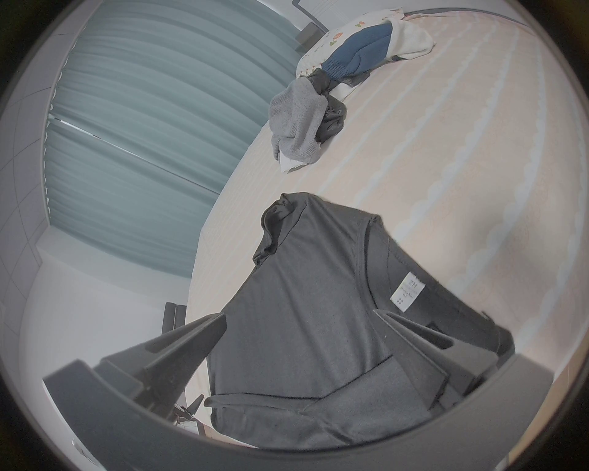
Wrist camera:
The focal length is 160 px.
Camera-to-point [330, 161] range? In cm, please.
27.3cm
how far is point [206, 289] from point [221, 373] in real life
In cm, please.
39.5cm
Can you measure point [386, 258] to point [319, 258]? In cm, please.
8.9cm
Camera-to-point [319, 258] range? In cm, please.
21.4cm
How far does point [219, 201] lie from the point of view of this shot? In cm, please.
116.2cm
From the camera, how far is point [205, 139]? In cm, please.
114.9cm
